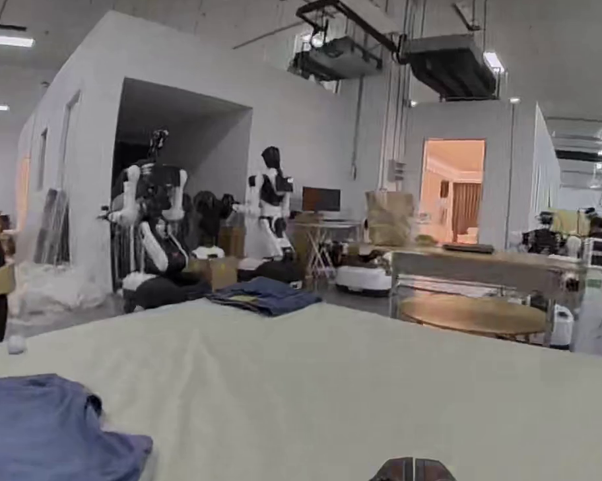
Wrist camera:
Q: Which sits closer to the camera, the spot at (389, 152) or the spot at (595, 313), in this frame?
A: spot at (595, 313)
Q: So how far is the spot at (389, 152) from the spot at (327, 203)? Measure in m.
A: 1.55
Q: Estimate how far from the lens the spot at (327, 203) is. Measure in m.
A: 5.83
